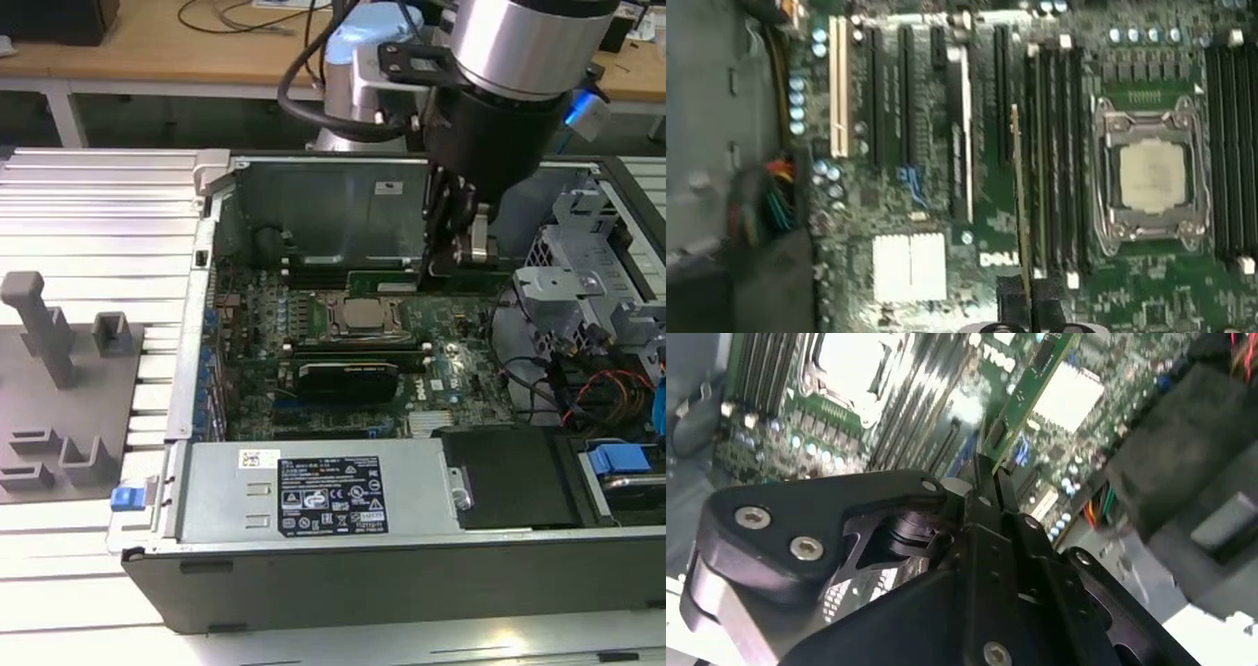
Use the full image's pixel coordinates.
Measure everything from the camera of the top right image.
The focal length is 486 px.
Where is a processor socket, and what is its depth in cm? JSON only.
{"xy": [1150, 176], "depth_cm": 31.4}
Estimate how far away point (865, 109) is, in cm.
30.8
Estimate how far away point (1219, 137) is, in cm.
32.4
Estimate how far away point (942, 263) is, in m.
0.298
